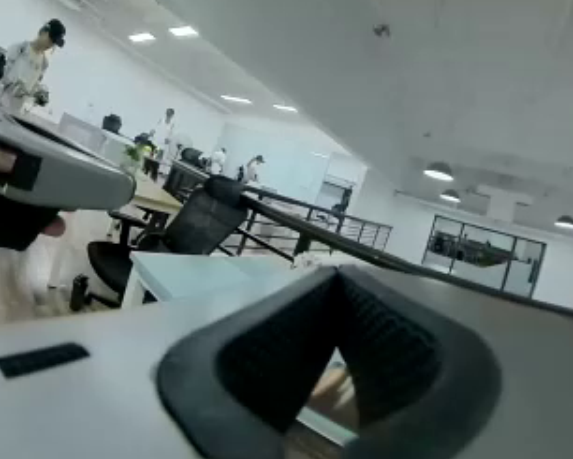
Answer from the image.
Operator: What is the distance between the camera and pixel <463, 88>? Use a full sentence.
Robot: In this image, the depth of pixel <463, 88> is roughly 3.03 m.
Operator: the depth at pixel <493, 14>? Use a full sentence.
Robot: The distance between the lens and pixel <493, 14> is 1.71 m.
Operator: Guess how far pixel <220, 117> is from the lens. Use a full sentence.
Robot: The image puts pixel <220, 117> at a depth of 6.51 m.
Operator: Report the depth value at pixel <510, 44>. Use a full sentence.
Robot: From the viewpoint of this photo, pixel <510, 44> is 1.94 m away.
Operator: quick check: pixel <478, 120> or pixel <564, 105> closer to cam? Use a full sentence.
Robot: Depth-wise, of pixel <478, 120> and pixel <564, 105>, the nearer is pixel <564, 105>.
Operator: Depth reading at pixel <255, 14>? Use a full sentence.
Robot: The distance from the camera to pixel <255, 14> is 2.11 m.
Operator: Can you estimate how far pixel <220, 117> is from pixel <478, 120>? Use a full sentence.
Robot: Taking depth into account, pixel <478, 120> and pixel <220, 117> are 5.69 m apart.
